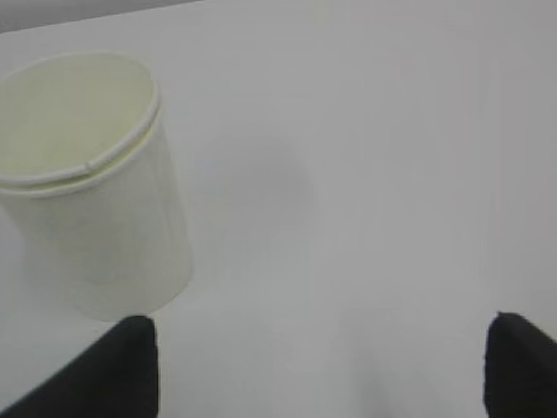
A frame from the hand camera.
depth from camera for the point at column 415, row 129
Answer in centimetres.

32.5

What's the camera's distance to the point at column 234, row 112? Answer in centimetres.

35.5

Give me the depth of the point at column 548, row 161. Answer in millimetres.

295

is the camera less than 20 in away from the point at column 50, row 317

Yep

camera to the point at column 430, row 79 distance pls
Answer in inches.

14.1

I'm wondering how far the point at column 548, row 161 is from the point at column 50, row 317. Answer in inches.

9.4

